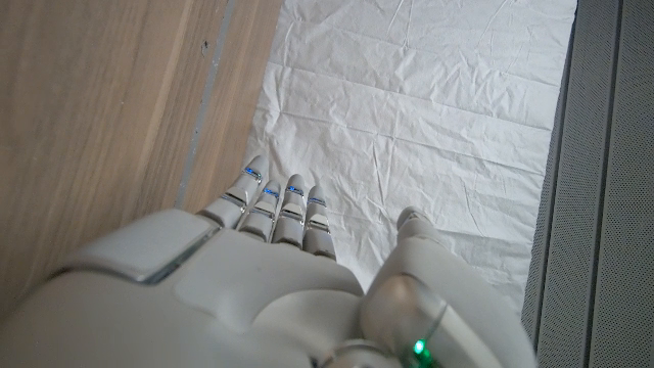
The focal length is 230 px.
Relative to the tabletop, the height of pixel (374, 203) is 13.2 in.
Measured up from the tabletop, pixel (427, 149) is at 17.8 in.
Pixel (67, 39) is 0.0 in above the tabletop.
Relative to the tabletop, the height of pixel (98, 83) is 0.0 in.
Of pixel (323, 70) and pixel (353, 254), pixel (353, 254) is higher.
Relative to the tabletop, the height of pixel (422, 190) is 18.1 in.
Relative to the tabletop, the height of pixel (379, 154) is 12.7 in.
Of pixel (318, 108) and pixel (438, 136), pixel (318, 108) is lower.
